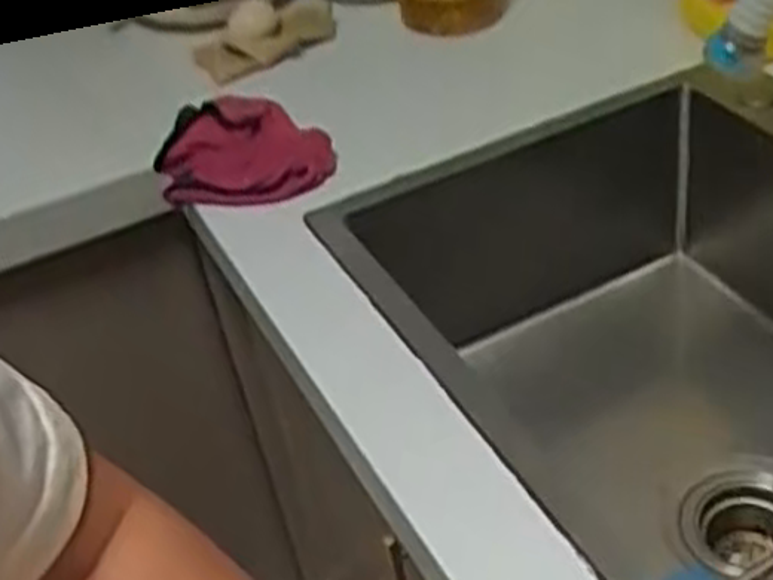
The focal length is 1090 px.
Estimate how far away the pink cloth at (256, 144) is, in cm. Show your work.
Endpoints: (155, 157), (337, 157)
Physical size ≈ 15.3 cm
Apparent size = 337 − 155 = 182 px
Depth = focal length × physical size ÷ apparent size = 1090 × 15.3 ÷ 182 = 91.6 cm
